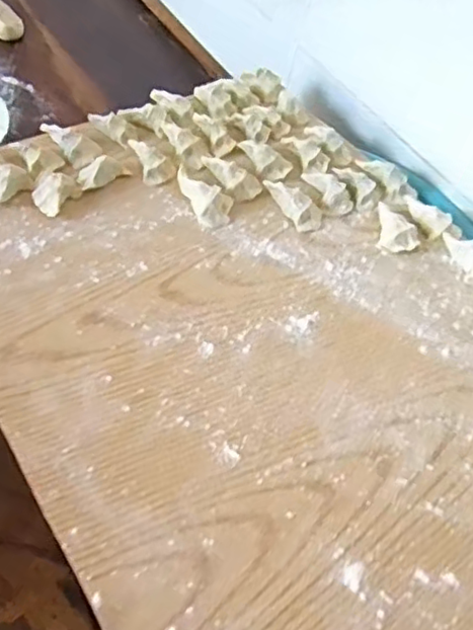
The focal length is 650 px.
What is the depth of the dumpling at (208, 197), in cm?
61.0
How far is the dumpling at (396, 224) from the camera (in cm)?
60.2
